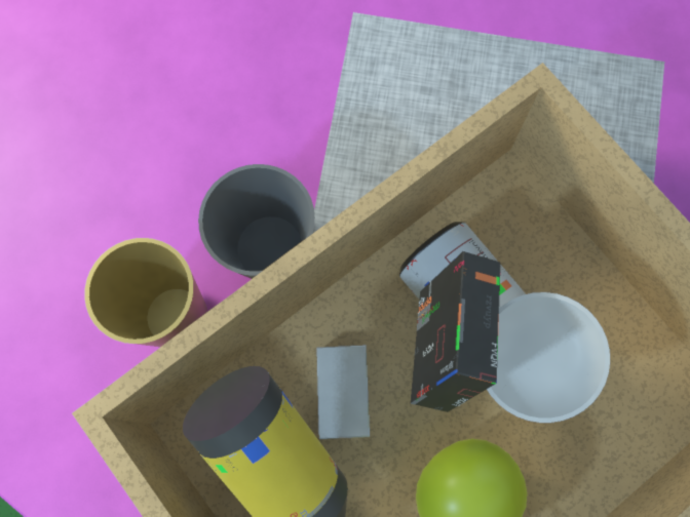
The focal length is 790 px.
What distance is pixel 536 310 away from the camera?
55.4cm

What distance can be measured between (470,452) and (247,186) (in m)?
0.257

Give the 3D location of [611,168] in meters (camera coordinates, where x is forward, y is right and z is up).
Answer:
(0.546, 0.186, 0.063)

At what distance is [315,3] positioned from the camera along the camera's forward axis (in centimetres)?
71.2

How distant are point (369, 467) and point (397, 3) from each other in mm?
405

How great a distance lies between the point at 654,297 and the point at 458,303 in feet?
0.694

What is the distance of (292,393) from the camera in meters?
0.626

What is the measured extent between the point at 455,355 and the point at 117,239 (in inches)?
12.73

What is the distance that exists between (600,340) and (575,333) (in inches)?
0.85

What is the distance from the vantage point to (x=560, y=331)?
554mm

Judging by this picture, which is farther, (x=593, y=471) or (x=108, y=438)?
(x=593, y=471)

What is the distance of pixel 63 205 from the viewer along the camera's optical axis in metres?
0.672

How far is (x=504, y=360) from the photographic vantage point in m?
0.561

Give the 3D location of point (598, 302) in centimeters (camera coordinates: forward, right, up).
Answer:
(63.8, 20.6, -3.6)

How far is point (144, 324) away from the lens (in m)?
0.632

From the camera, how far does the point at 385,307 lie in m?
0.641

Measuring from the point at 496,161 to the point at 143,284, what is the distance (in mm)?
307

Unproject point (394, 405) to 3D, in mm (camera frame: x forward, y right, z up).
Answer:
(622, 39, -116)

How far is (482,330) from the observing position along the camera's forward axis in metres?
0.492
